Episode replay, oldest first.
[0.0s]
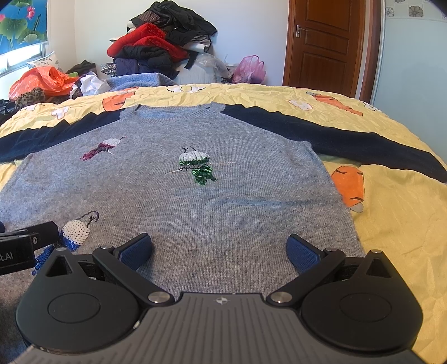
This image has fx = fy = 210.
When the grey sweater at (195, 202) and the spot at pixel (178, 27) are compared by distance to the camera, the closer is the grey sweater at (195, 202).
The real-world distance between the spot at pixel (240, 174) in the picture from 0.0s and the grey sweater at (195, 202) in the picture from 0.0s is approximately 0.059 m.
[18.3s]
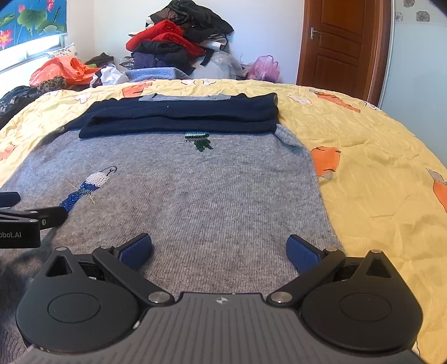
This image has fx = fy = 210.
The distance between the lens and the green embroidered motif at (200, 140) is 0.268 m.
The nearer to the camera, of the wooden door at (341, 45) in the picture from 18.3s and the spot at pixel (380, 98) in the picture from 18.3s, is the spot at pixel (380, 98) in the picture from 18.3s.
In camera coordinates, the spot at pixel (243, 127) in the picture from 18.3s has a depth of 0.295 m.
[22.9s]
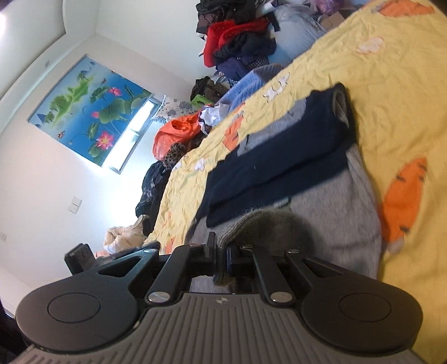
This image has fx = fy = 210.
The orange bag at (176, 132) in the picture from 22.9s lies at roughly 1.117 m from the camera.
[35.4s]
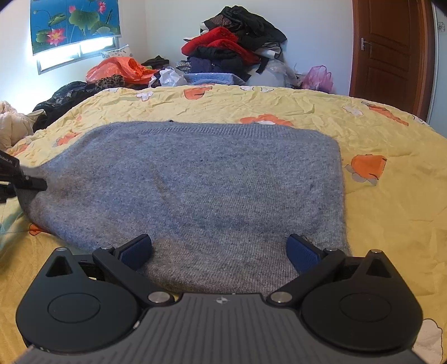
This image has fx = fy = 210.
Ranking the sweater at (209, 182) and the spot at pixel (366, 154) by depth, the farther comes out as the spot at pixel (366, 154).
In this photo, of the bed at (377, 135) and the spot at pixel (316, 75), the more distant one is the spot at pixel (316, 75).
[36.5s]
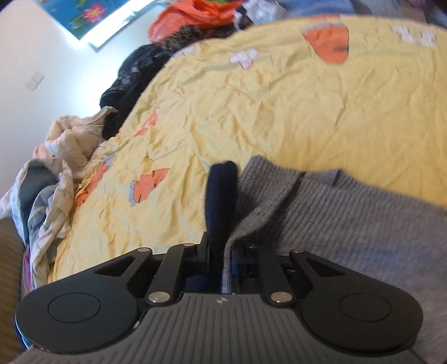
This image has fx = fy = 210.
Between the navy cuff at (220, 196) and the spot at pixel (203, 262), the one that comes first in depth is the spot at pixel (203, 262).
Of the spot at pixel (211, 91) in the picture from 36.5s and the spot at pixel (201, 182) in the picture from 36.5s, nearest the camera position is the spot at pixel (201, 182) in the picture from 36.5s.
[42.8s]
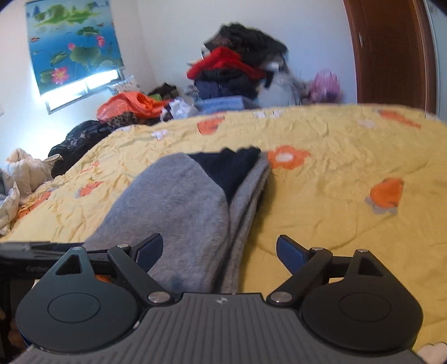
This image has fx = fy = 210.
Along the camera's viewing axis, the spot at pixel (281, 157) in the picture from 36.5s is 0.215 m out.
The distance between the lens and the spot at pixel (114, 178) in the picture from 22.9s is 2.212 m.
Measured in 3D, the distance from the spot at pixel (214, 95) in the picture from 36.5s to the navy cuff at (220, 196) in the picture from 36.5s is 0.272 m.
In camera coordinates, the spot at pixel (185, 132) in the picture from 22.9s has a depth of 1.095 m.
